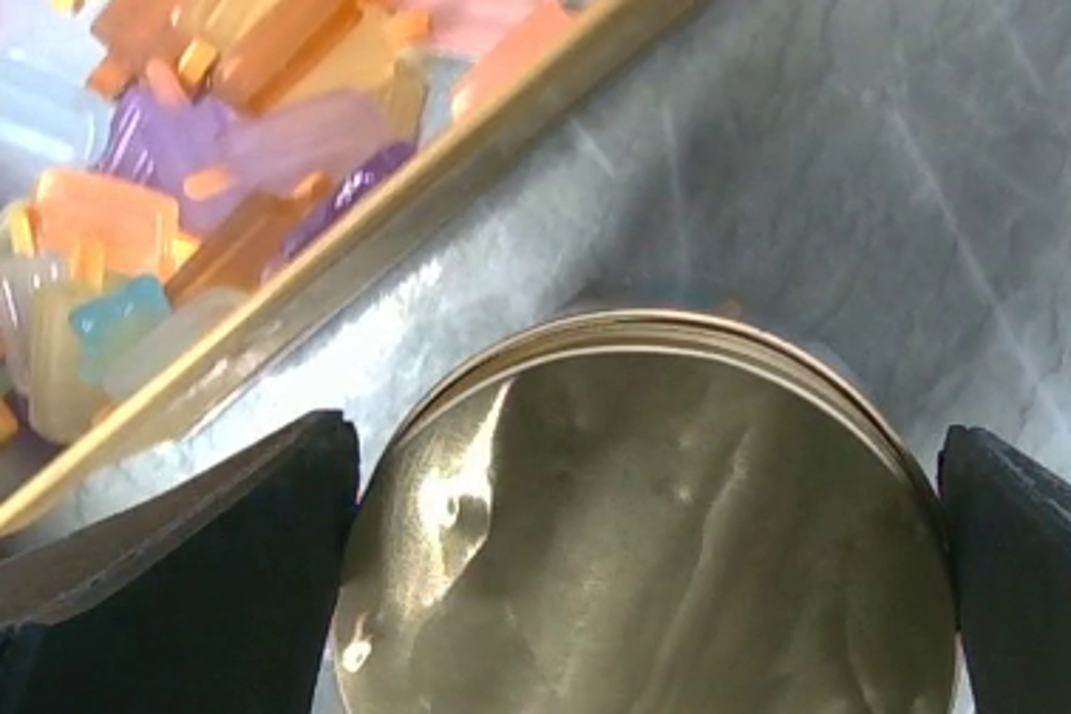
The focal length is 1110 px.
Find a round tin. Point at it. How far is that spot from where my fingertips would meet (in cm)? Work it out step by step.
Where the fingertips would meet: pixel (654, 448), depth ~ 14.9 cm
Round tin: pixel (641, 636), depth ~ 12.9 cm
Ahead = object depth - fingertip depth = 12.9 - 14.9 = -2.0 cm
Right of the fingertips ~ -0.1 cm
Down from the fingertips ~ 1.9 cm
Total distance = sqrt(ahead**2 + right**2 + down**2) = sqrt((-2.0)**2 + (-0.1)**2 + 1.9**2) = 2.8 cm
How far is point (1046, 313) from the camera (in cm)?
20.1
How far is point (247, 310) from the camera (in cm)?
14.9
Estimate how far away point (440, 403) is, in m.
0.13
